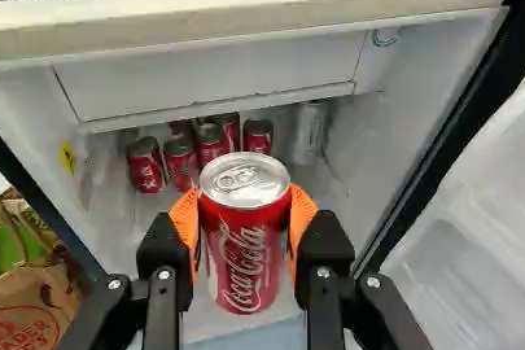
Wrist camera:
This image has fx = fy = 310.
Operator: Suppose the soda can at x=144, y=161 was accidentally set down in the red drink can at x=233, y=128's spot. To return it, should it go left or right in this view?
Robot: left
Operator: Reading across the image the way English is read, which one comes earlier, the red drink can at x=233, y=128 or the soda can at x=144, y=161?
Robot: the soda can
